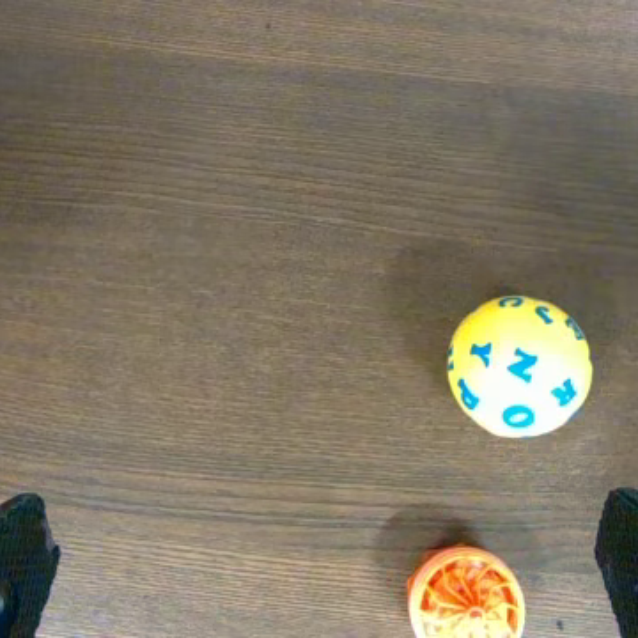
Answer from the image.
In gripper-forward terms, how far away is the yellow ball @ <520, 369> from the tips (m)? Approx. 0.140 m.
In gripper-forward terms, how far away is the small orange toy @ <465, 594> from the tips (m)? Approx. 0.106 m.
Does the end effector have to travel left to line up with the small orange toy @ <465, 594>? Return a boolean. False
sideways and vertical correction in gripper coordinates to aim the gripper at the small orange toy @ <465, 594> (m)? Right 0.061 m, down 0.152 m.
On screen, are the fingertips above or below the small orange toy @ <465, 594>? Above.
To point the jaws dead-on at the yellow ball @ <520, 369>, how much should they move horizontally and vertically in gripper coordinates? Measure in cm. Right 8.1 cm, down 5.4 cm.
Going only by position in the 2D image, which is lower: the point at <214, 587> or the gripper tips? The point at <214, 587>.
